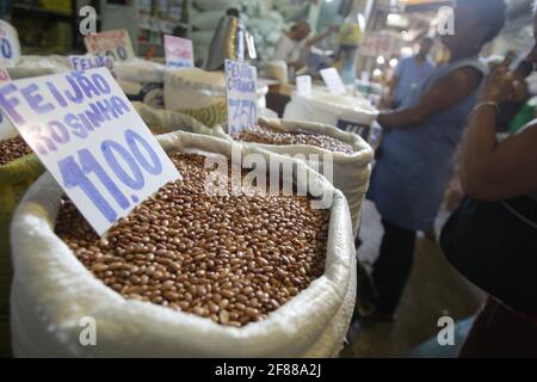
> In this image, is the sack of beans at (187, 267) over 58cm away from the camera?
Yep
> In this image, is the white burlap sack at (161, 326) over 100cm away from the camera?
Nope
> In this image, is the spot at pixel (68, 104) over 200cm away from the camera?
Nope
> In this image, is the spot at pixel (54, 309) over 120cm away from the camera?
Nope
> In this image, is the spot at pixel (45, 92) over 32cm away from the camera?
Yep
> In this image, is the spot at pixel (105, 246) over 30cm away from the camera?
Yep
